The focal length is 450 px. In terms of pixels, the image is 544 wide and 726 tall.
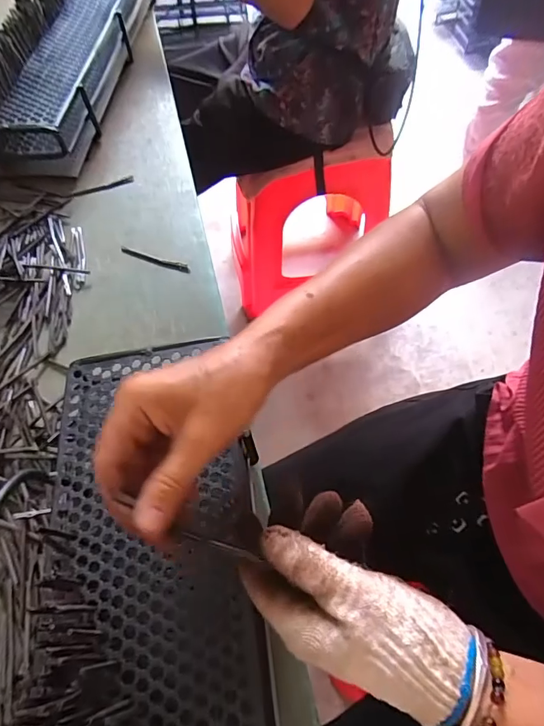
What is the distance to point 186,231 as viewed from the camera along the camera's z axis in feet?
1.912

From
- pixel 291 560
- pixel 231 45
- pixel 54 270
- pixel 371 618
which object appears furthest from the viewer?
pixel 231 45

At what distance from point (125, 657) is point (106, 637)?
1.7 centimetres

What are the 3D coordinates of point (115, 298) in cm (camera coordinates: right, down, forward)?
(-18.7, -7.6, 53.1)

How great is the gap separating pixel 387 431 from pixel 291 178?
621 millimetres

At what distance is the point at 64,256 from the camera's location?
557 millimetres

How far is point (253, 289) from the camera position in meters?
1.146

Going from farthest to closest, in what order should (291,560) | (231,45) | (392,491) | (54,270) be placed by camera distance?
(231,45)
(54,270)
(392,491)
(291,560)

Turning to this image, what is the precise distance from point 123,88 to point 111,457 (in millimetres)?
750

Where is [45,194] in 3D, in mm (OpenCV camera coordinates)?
(-316, -235, 621)

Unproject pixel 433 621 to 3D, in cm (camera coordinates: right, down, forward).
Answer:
(8.2, 13.1, 22.6)

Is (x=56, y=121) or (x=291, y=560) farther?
(x=56, y=121)

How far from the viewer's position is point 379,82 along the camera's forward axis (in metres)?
0.789

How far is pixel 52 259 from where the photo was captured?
55.4 centimetres

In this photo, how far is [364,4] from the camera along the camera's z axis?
68.3cm

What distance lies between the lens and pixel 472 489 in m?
0.411

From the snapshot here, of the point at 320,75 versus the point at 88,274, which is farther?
the point at 320,75

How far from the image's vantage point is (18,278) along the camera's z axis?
0.526 metres

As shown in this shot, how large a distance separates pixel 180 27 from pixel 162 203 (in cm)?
220.3

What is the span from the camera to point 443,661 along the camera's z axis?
214 millimetres

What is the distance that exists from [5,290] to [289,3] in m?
0.572

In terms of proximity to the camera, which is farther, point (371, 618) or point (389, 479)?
point (389, 479)

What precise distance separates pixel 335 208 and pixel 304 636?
1418 mm
